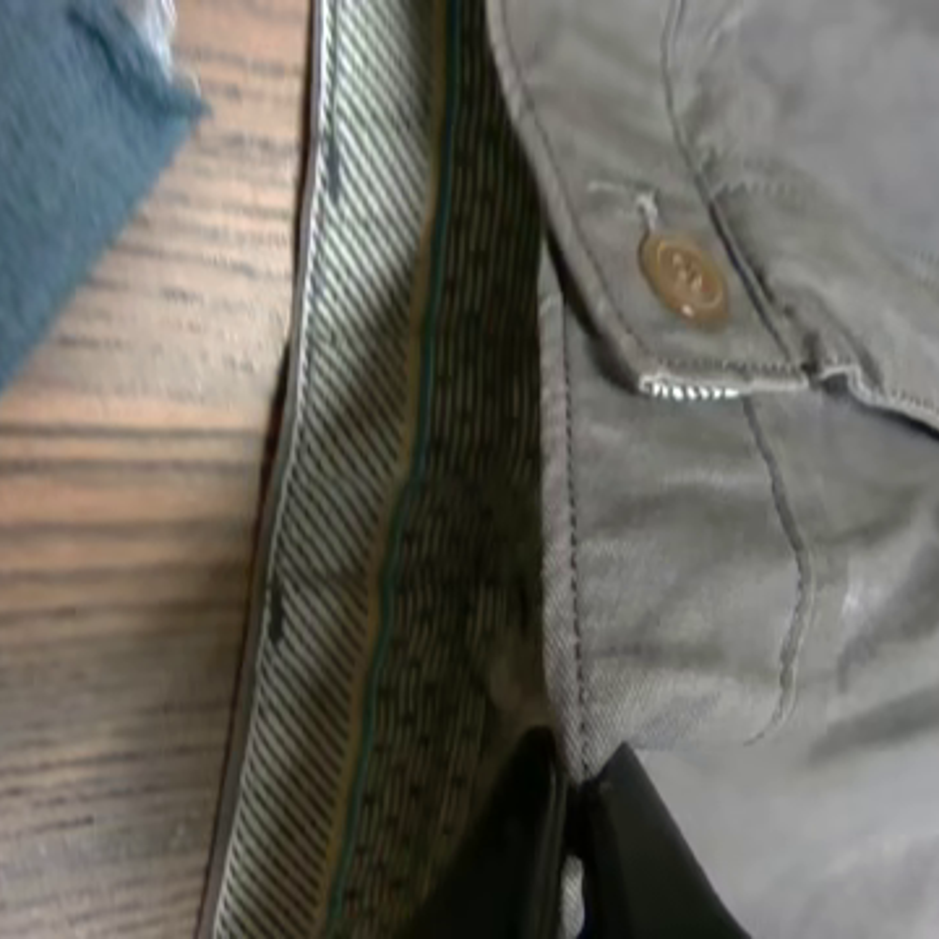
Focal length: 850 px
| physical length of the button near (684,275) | 0.022 metres. |
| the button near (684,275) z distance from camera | 0.158 metres. |
